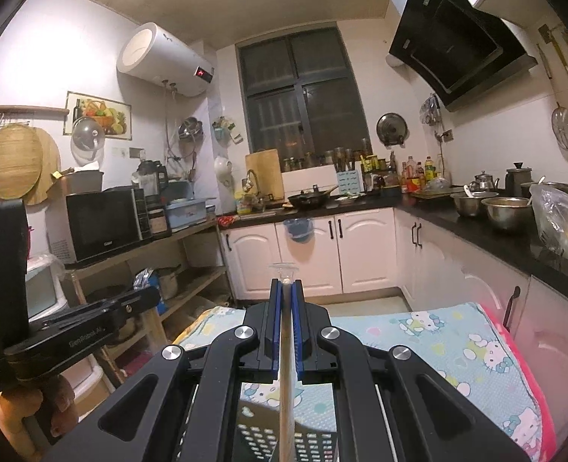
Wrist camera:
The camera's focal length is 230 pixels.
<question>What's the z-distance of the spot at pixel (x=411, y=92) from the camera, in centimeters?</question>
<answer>163.1 cm</answer>
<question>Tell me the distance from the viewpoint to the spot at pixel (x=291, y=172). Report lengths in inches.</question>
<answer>81.9 in</answer>
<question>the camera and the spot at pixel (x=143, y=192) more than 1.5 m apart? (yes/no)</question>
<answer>no</answer>
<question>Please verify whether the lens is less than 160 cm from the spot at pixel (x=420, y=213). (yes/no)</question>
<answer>yes</answer>
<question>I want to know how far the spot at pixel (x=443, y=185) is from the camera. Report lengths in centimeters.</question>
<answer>130.9 cm</answer>
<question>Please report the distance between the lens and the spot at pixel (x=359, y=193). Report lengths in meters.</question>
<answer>1.872 m</answer>
